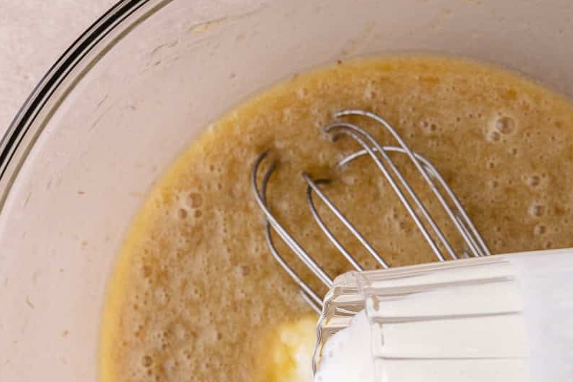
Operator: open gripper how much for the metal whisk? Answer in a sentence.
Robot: The real-world width of the metal whisk is close to 6.2 cm.
